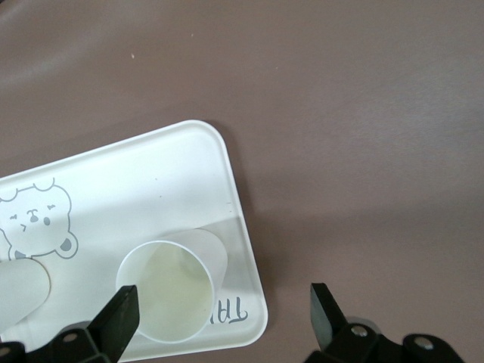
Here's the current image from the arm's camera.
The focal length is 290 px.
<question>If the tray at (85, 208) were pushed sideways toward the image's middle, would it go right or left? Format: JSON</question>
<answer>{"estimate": "right"}</answer>
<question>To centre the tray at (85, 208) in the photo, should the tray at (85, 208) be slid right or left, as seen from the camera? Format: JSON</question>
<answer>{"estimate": "right"}</answer>
